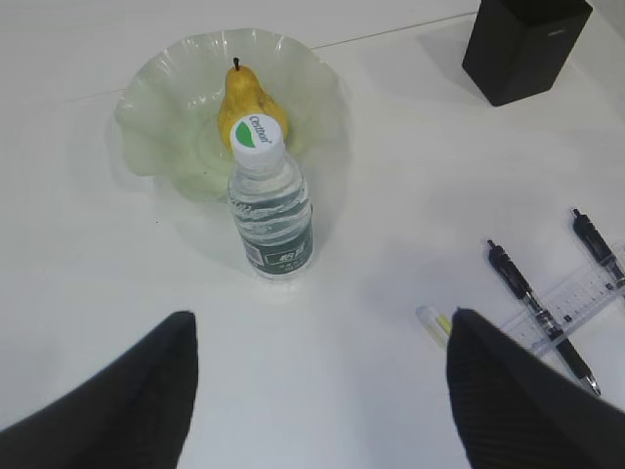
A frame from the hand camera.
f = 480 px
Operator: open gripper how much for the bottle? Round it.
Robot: 2 inches
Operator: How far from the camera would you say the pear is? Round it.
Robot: 17 inches
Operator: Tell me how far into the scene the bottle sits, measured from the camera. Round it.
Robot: 12 inches
